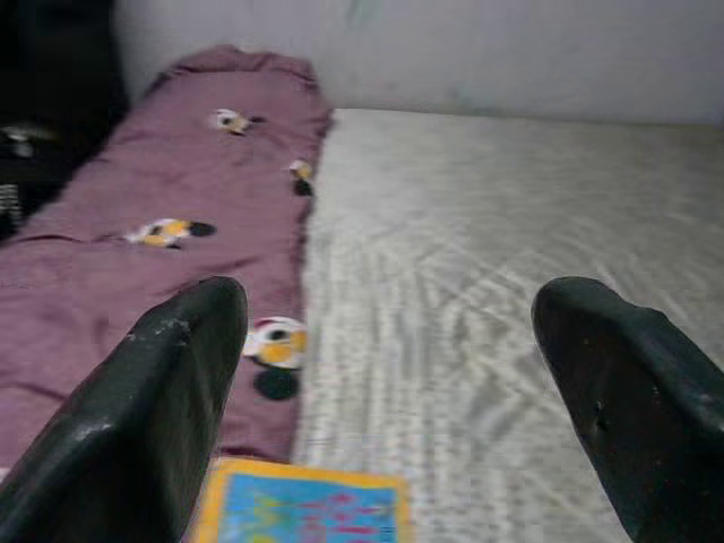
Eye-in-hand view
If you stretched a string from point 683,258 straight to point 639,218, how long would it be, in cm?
13.4
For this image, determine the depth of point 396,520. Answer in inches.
16.5
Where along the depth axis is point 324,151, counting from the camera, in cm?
108.4
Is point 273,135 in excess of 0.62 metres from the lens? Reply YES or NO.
YES
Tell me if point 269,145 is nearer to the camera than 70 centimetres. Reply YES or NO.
NO
